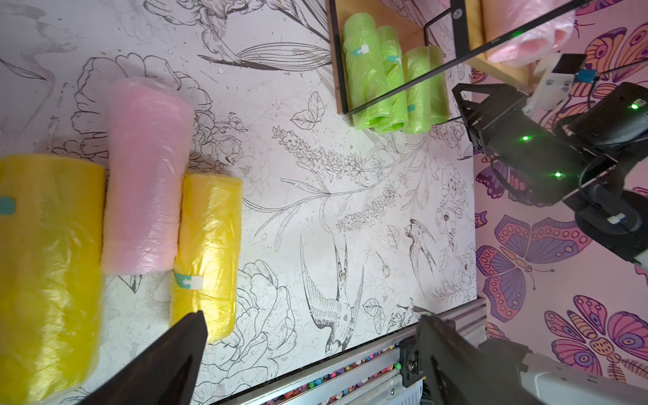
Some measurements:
Compute the depth of the green rolls at pixel <391, 77> in camera coordinates. Use inches.
13.4 in

how far forward must the claw go to be level with the loose pink roll at pixel <145, 175>
Use inches.
3.8 in

Need to know: does aligning with the loose pink roll at pixel <145, 175> require a leftward move of the jaws?
yes

Side of the green rolls at pixel <391, 77> with respect to the end effector: left or right?
right

